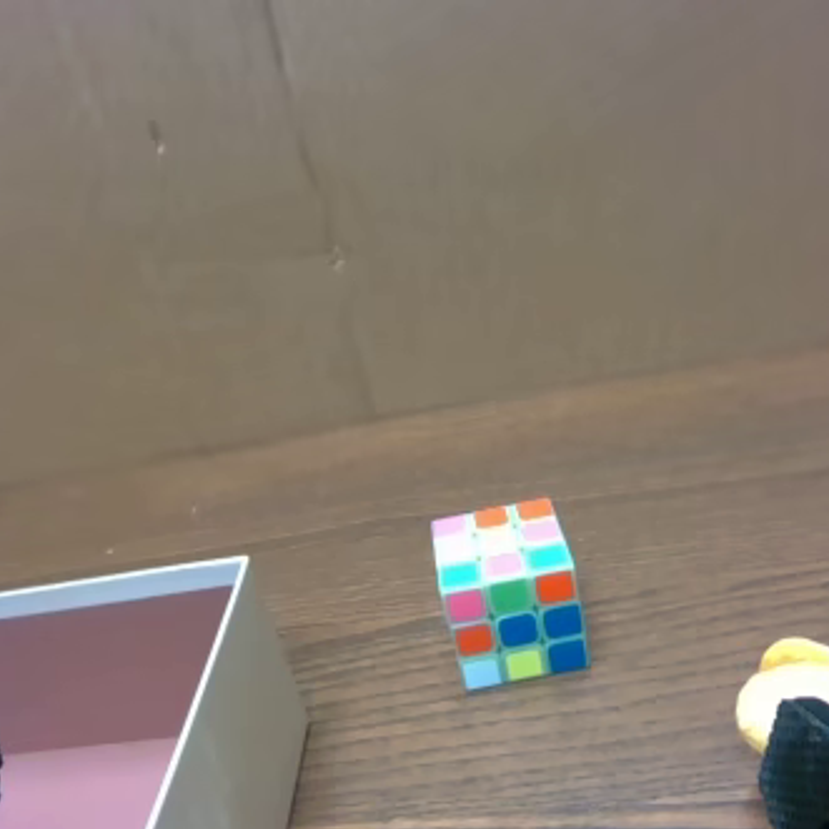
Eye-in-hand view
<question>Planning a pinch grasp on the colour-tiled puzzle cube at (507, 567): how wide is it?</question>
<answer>about 2.1 in</answer>
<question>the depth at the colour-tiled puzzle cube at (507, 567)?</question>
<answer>about 13.4 in</answer>
